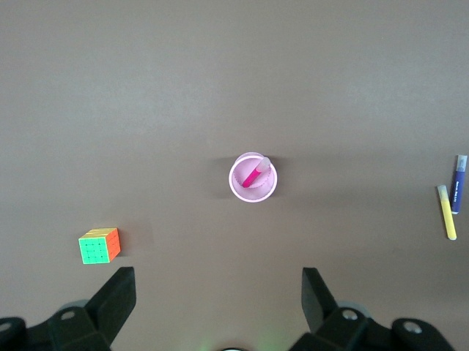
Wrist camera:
| tool tip to the pink marker along axis | 39 cm |
| left or right the pink marker | Right |
| distance from fingertips to the pink cup | 44 cm |
| Tool tip up/down in camera frame to the pink marker | Up |
